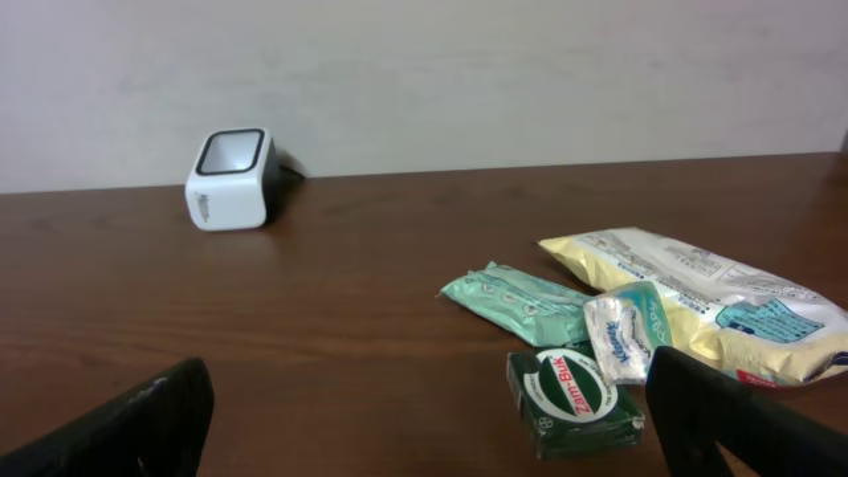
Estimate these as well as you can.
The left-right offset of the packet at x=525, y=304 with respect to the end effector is 0.077 m right.
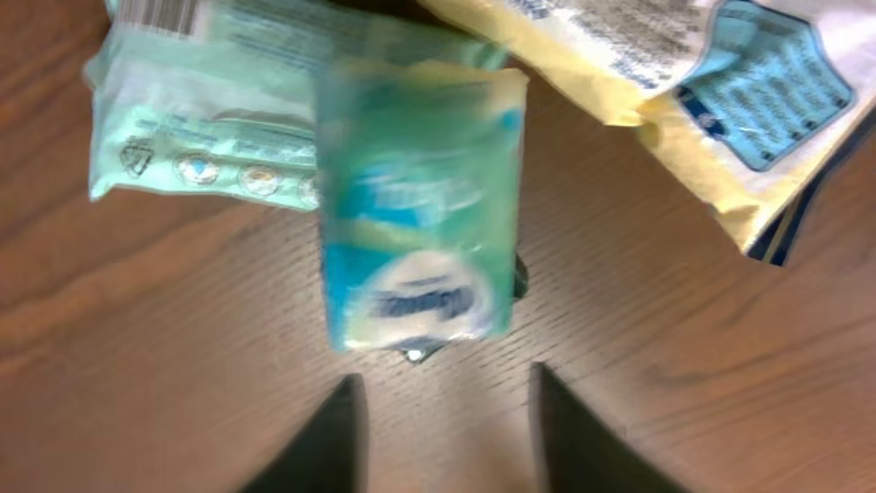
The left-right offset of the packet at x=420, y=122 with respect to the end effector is 0.003 m left.
